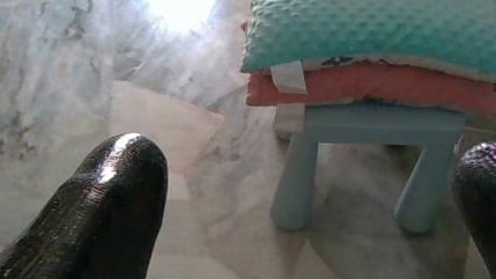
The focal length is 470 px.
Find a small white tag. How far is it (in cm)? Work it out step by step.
Position in the image: (288, 78)
Edges: (273, 82), (303, 77)
Size in pixels = sqrt((303 - 273)**2 + (82 - 77)**2) = 30 px
Actual size ~ 4.7 cm
Depth = focal length * actual size / size in pixels = 470 * 4.7 / 30 = 73.6 cm
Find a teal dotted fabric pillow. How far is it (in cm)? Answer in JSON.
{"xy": [382, 23], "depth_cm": 71.8}
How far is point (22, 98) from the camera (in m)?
1.230
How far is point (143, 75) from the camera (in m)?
1.328
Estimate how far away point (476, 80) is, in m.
0.763
